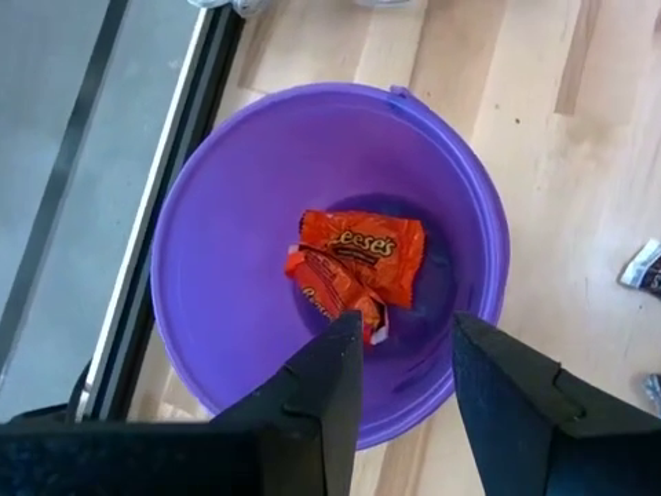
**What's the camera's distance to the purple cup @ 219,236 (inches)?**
8.9 in

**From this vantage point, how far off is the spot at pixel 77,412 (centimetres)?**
32.6 cm

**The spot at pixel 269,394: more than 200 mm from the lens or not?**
nope

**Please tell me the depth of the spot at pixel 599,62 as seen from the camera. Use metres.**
0.259 m

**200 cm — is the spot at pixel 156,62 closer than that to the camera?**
yep

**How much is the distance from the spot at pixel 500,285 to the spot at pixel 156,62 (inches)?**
63.2 in

